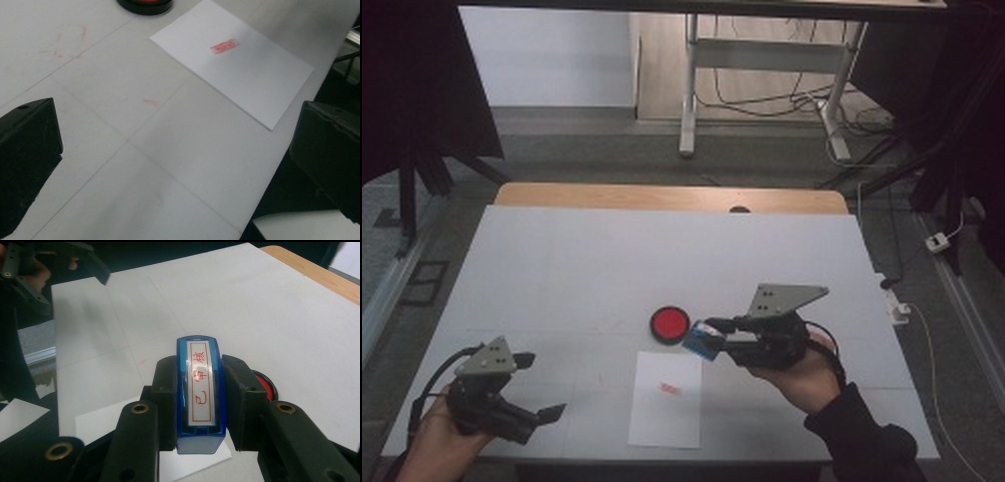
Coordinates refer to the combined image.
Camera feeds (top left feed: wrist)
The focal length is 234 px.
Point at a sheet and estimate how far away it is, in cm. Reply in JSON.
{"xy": [248, 81], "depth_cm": 23.2}
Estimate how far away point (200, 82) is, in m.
0.223
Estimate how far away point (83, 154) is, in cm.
17.4
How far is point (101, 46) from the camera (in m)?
0.226
